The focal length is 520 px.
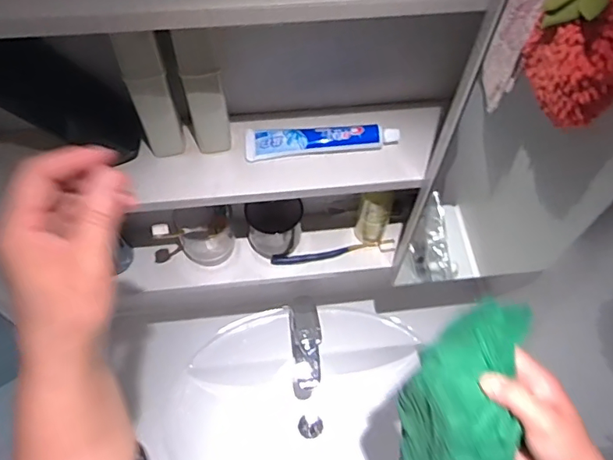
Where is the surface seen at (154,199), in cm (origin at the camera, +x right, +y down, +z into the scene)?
(-16.7, -3.4, 57.2)

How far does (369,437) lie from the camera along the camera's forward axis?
1120 mm

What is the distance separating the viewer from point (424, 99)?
58.6cm

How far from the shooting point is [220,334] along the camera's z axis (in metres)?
1.11

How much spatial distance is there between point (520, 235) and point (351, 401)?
0.52 meters

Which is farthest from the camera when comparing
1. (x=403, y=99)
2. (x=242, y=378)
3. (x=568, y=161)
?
(x=242, y=378)

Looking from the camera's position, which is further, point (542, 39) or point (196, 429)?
point (196, 429)

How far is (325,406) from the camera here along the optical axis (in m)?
1.18

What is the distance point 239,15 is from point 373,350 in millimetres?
912

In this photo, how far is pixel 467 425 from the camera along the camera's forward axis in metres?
0.41

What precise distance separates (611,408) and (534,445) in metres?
0.46

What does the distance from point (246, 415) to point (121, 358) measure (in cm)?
29.9

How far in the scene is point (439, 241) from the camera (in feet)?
3.80

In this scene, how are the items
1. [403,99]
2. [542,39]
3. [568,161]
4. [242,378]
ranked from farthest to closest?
[242,378]
[568,161]
[542,39]
[403,99]

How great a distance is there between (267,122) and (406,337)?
0.67m

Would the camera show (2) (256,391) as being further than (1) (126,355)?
Yes

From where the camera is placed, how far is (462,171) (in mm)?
1229

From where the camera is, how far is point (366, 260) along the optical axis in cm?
78.2

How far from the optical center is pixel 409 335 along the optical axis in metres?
1.13

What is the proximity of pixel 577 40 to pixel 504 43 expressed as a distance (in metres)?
0.23

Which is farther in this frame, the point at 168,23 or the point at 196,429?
the point at 196,429

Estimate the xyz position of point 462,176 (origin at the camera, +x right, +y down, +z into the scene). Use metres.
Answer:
(0.370, -0.127, 1.229)

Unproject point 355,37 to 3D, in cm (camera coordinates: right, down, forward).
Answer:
(5.4, -21.4, 57.4)
